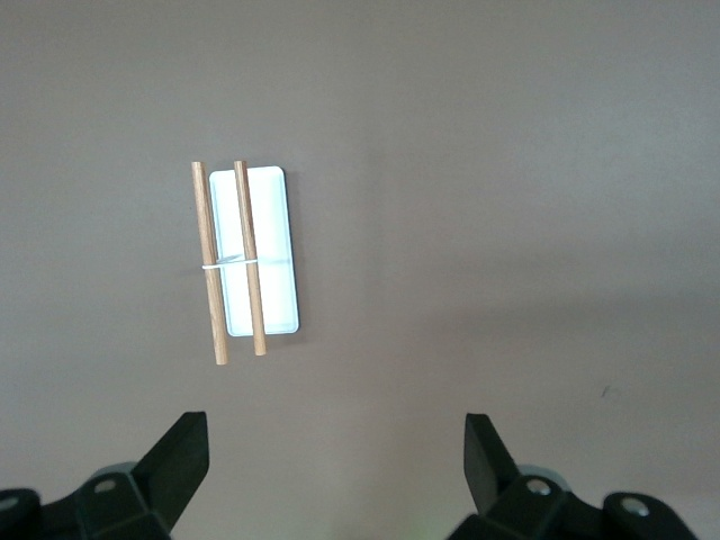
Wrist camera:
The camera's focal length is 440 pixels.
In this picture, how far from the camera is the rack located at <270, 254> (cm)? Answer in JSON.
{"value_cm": 63.3}

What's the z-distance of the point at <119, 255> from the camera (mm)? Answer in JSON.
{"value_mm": 647}

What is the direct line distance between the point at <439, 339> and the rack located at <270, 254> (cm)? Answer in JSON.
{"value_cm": 27.6}

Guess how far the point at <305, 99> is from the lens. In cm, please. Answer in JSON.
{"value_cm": 61.0}

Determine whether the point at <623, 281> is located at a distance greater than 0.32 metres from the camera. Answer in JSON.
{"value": true}

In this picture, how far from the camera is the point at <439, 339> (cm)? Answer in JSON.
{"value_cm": 64.4}

